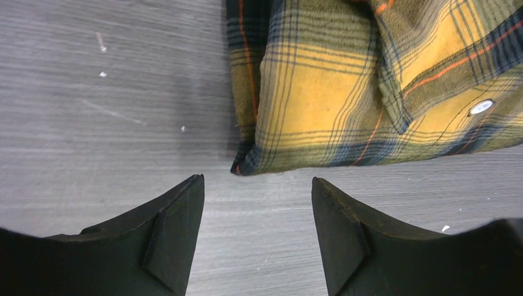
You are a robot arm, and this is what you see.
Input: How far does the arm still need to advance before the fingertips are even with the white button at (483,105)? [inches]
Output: 2.0 inches.
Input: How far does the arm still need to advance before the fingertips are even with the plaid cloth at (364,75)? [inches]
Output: 1.4 inches.
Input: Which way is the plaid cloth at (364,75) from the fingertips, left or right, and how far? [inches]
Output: 2.2 inches right.
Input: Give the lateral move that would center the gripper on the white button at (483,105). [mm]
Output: 148 millimetres right.
